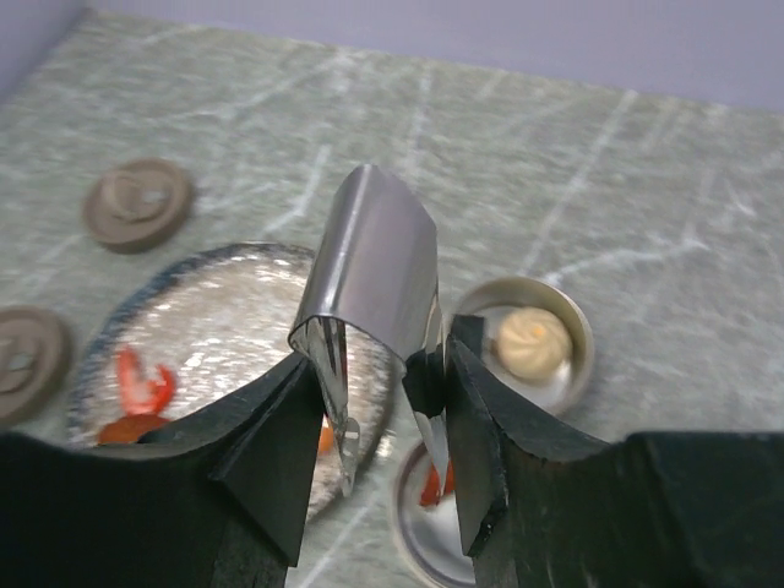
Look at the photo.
[request] If the frame stays fixed, which way must the picture move to put the pale round ball in the centre, left or right?
Options: right | left
[reply] left
[request] Turning the photo upside down by flipping it top to bottom, on which side would the speckled round plate located at 213,317 appear, left or right?
Options: right | left
[reply] left
